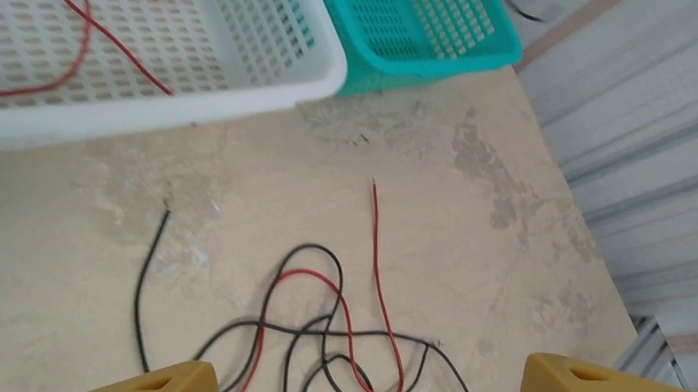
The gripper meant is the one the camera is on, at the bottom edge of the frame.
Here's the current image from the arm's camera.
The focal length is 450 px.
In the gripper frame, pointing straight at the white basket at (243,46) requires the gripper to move up.
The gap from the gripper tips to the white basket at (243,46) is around 36.2 cm.
